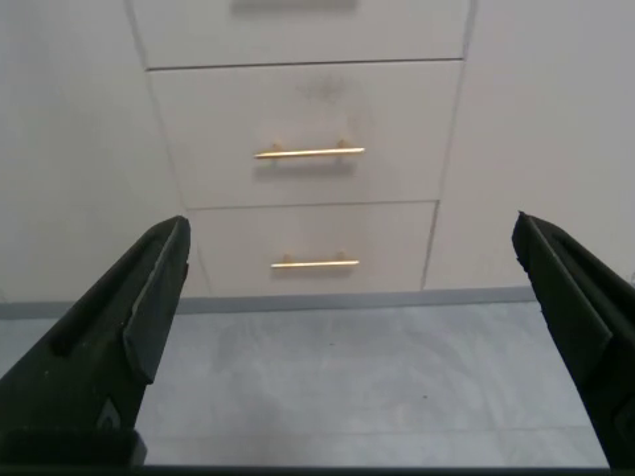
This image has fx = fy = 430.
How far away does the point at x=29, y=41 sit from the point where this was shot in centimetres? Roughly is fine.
Approximately 52 cm.
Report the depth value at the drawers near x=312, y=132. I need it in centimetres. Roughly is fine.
Approximately 61 cm.
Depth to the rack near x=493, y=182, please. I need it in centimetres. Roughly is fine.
Rack not visible.
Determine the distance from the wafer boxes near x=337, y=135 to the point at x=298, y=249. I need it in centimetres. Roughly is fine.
Not in view.
